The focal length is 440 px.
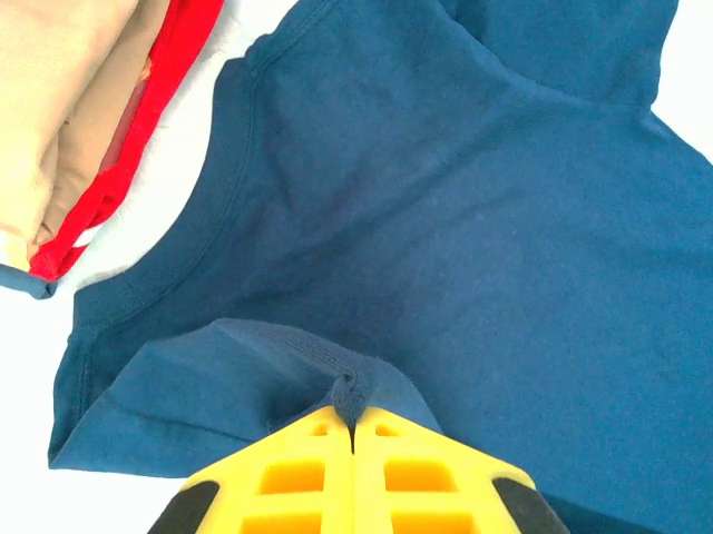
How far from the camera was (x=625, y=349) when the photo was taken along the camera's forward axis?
29.7cm

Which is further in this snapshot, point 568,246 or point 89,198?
point 568,246

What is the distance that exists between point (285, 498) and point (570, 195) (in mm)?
295

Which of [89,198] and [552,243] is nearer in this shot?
[89,198]

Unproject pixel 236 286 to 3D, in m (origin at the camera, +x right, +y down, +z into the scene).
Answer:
(-0.067, 0.011, 0.257)

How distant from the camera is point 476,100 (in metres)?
0.28

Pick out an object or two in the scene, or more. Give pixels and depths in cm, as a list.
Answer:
- tan shirt [56,100]: 16.9 cm
- red shirt [146,124]: 22.9 cm

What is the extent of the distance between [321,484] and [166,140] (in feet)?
0.77

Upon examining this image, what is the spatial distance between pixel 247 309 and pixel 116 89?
0.13 metres

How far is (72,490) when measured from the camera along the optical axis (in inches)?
9.51

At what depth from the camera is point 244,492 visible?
0.199 ft

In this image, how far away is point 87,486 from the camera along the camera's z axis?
0.24 meters

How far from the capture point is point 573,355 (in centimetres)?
29.0

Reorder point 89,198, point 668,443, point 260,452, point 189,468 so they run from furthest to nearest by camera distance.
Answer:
point 668,443 > point 189,468 > point 89,198 > point 260,452

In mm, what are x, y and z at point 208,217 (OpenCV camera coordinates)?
(-83, -30, 256)

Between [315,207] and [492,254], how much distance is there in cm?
11.8

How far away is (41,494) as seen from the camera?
23.9cm

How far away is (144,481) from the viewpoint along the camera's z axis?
9.72 inches
